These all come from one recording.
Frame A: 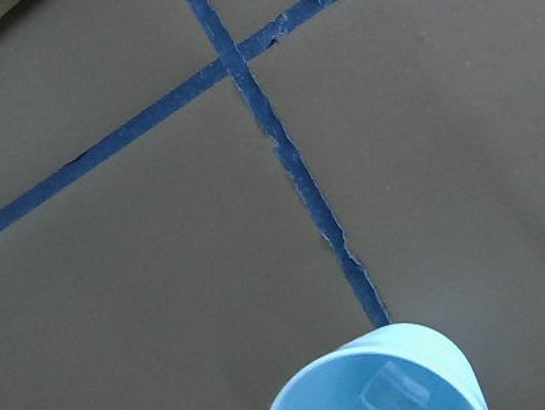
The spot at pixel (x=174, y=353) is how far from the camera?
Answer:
~31.2 centimetres
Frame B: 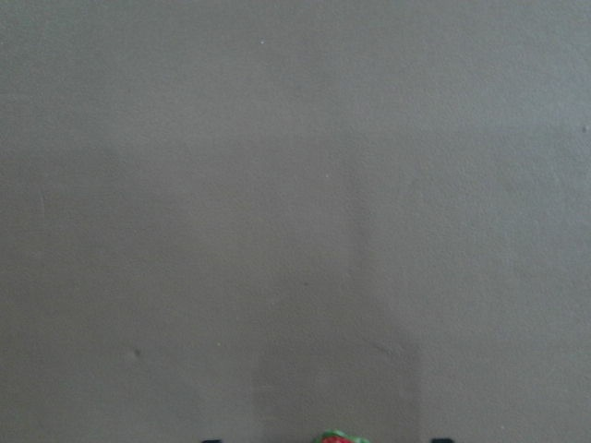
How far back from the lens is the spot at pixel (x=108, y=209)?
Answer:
~16.2 centimetres
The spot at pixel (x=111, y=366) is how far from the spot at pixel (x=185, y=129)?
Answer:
~9.4 centimetres
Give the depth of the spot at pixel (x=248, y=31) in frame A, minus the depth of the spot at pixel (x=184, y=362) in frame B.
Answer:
13.2 centimetres
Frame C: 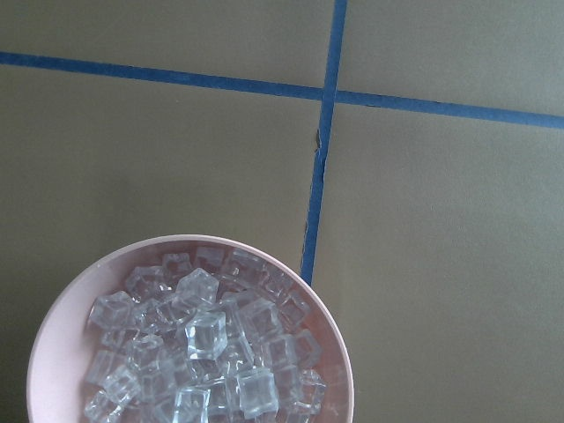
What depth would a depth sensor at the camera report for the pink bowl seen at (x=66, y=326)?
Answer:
~27.0 centimetres
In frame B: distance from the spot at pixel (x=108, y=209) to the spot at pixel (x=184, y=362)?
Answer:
~6.4 centimetres
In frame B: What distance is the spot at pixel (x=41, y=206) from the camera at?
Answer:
~16.4 centimetres
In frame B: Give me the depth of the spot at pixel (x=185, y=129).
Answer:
~15.8 centimetres
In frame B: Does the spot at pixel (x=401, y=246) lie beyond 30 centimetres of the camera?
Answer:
no
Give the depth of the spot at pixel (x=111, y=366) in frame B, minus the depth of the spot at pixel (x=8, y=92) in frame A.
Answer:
-17.5 centimetres
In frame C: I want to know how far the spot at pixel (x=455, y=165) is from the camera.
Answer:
~34.1 centimetres
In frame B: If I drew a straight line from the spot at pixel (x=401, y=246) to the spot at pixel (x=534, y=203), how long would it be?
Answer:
~4.7 centimetres
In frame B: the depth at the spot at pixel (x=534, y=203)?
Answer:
~14.9 centimetres
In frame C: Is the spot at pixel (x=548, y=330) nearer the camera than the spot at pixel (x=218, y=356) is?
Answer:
no
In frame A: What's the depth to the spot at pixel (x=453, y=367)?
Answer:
~22.1 centimetres
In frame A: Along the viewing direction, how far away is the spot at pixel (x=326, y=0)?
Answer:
~28.1 centimetres
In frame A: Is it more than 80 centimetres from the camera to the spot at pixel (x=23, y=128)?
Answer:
no
